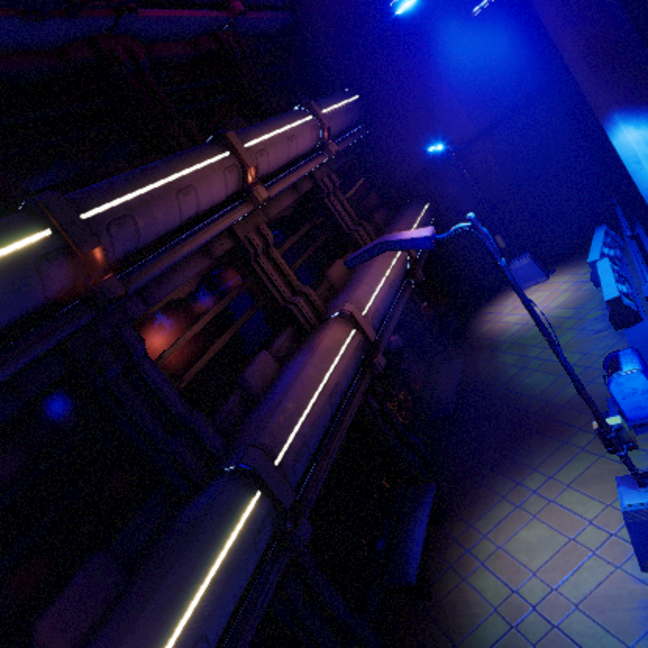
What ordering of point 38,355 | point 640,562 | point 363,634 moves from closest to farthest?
point 38,355 → point 640,562 → point 363,634

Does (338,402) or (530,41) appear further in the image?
(530,41)

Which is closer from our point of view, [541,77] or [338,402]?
[338,402]

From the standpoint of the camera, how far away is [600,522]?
9141 mm

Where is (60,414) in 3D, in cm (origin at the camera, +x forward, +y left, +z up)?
(663, 374, -128)

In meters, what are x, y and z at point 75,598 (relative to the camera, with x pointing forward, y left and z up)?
(5.59, 2.94, -3.25)

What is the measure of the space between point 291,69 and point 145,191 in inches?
487

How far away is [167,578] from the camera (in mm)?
5850

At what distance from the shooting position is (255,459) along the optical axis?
24.2ft

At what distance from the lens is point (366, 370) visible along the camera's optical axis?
11731 mm

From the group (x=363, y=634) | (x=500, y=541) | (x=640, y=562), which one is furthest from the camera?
(x=500, y=541)

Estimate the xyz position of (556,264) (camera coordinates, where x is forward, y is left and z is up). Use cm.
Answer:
(1897, -807, 211)

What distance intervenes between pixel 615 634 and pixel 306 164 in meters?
11.4

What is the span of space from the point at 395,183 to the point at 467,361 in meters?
7.45

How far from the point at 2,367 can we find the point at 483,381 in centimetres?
1274

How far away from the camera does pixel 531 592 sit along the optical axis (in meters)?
8.70

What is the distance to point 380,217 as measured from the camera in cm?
1766

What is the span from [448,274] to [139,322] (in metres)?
14.8

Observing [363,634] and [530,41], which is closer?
[363,634]

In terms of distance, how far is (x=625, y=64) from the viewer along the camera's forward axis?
13932 mm

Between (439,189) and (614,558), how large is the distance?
13820 millimetres

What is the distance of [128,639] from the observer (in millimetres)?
5227

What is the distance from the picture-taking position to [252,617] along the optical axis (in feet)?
22.2
